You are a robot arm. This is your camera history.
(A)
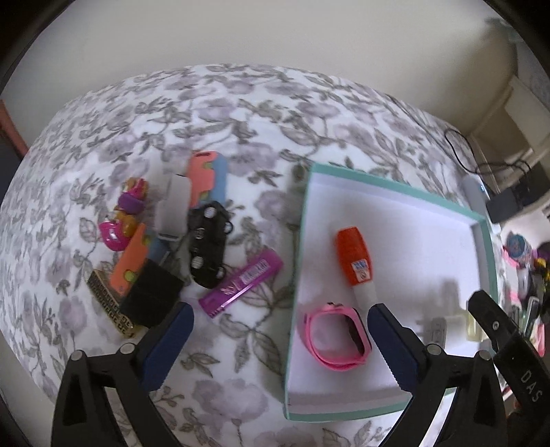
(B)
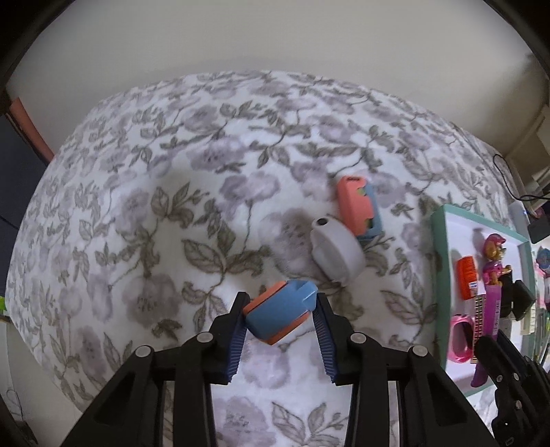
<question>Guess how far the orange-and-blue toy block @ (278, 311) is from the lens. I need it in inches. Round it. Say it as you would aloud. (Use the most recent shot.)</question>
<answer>Four inches.</answer>
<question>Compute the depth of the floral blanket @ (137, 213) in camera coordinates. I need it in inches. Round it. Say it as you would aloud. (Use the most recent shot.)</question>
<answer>Nine inches.</answer>
